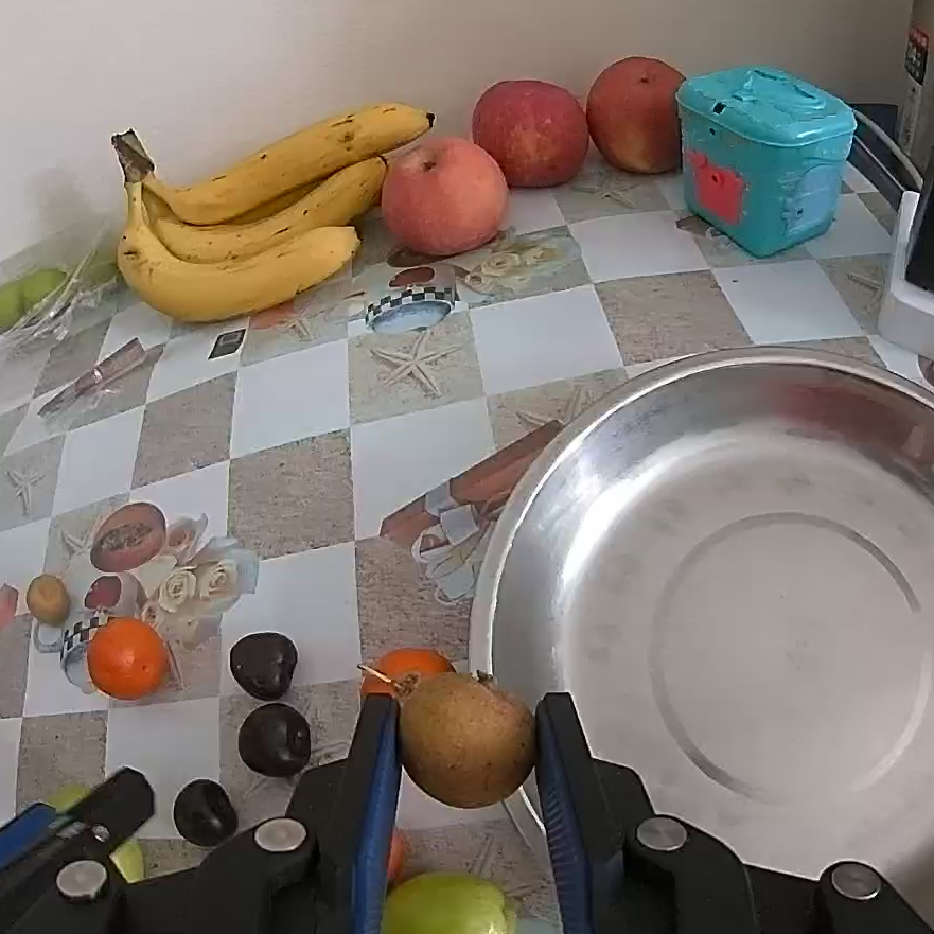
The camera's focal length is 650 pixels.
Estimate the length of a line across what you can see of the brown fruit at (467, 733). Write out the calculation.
Physical size: about 2.5 cm
Edge pixels: (462, 673), (474, 808)
Apparent size = sqrt((474 - 462)^2 + (808 - 673)^2) = 136 px
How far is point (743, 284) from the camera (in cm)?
30.2
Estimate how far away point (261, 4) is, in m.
0.312
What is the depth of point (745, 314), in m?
0.293
